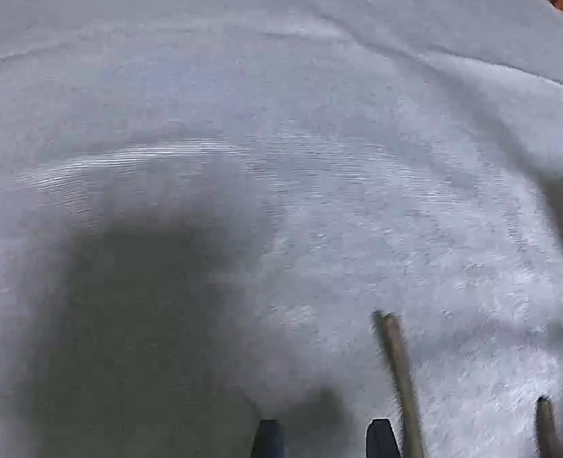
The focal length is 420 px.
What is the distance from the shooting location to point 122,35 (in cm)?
24.2

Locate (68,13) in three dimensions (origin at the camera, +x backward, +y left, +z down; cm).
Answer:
(-25.1, 15.5, -16.7)

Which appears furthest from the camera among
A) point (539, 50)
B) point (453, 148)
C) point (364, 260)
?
point (539, 50)

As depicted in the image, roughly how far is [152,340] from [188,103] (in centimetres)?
12.8

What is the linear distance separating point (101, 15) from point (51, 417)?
10.17 inches

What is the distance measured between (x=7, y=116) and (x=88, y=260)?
115 mm

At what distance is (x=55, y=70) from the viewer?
219 millimetres

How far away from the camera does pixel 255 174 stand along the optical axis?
7.86 inches

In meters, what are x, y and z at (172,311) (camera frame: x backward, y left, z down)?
(-0.159, 0.043, 0.031)

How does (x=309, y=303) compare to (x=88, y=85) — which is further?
(x=88, y=85)

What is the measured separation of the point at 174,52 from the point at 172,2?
0.07 m

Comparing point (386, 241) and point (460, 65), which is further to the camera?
point (460, 65)

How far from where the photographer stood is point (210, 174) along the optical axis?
196 millimetres

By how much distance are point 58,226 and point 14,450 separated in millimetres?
95

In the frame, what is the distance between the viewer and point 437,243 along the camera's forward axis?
0.657 ft

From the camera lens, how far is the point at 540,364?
0.18 m

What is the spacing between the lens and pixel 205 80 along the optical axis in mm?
229

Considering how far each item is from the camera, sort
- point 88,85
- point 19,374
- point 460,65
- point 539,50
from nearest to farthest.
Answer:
point 19,374, point 88,85, point 460,65, point 539,50

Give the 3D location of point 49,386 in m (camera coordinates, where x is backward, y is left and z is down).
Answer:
(-0.135, 0.091, 0.054)

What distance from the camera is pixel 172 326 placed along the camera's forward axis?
0.16m

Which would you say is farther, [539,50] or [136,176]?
[539,50]

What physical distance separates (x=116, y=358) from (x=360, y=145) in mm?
160

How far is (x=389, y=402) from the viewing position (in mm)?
155
